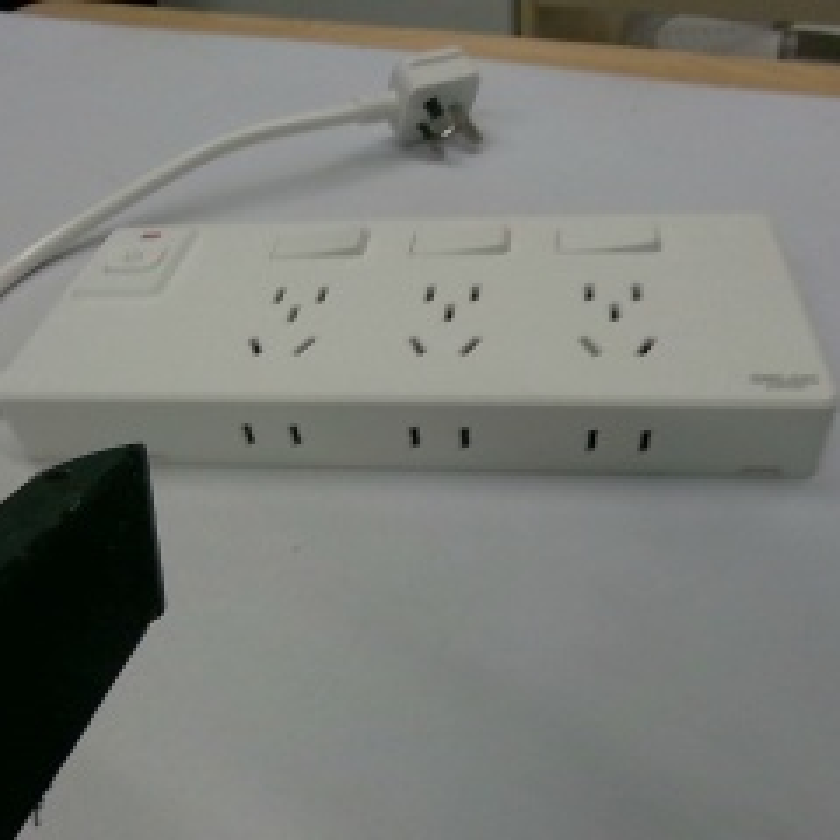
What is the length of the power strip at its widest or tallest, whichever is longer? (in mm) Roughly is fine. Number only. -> 209
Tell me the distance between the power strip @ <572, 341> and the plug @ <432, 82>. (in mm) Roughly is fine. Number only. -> 171
